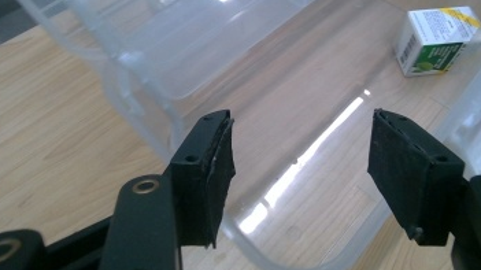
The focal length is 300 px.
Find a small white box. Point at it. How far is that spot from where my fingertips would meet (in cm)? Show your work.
Where the fingertips would meet: pixel (295, 135), depth ≈ 11.4 cm
Small white box: pixel (437, 30), depth ≈ 26.9 cm
Ahead = object depth - fingertip depth = 26.9 - 11.4 = 15.5 cm
Right of the fingertips ≈ 14.3 cm
Down from the fingertips ≈ -8.4 cm
Distance = √(ahead² + right² + down²) = √(15.5² + 14.3² + (-8.4)²) = 22.7 cm
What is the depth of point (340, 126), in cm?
27.8
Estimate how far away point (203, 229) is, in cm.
7.5
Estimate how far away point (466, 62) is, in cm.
31.1
